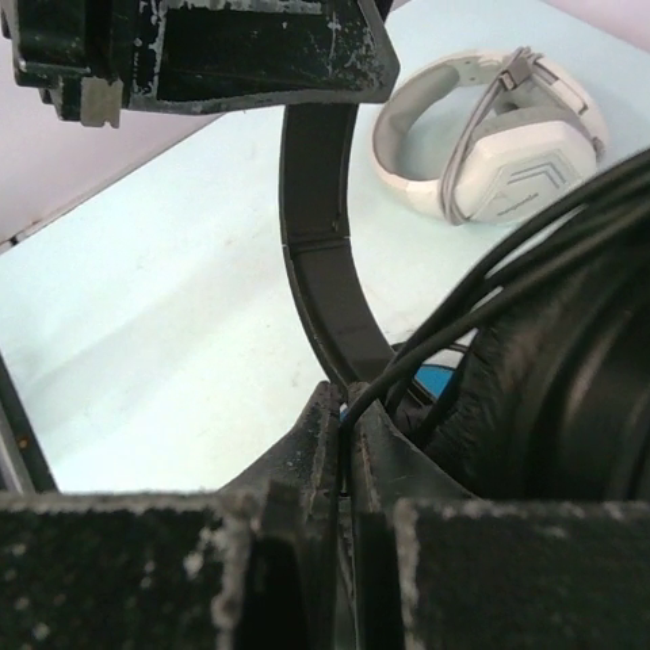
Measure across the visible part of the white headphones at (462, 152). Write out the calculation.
True span ≈ 16.9 cm
Edges: (399, 196), (572, 77)
Apparent span = sqrt((572 - 399)^2 + (196 - 77)^2) = 210 px
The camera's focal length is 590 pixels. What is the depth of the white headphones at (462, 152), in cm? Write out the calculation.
Distance = focal length * true span / apparent span = 590 * 16.9 / 210 = 47.5 cm
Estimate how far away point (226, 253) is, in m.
0.564
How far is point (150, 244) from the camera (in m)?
0.589
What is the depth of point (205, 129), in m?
0.665
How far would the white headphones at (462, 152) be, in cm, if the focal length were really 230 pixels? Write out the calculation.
Distance = focal length * true span / apparent span = 230 * 16.9 / 210 = 18.5 cm
